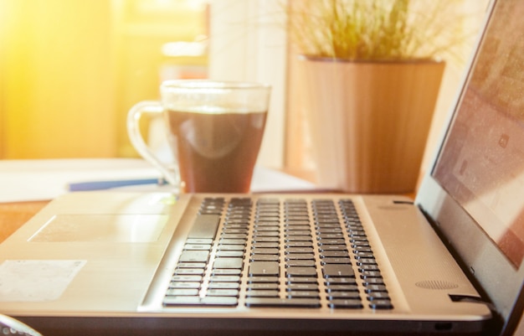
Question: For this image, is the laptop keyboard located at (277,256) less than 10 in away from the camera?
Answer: no

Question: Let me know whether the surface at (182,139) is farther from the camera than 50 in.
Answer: no

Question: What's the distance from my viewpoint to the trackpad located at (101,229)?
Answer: 25.6 in

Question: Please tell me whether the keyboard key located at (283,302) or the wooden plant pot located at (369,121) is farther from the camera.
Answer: the wooden plant pot

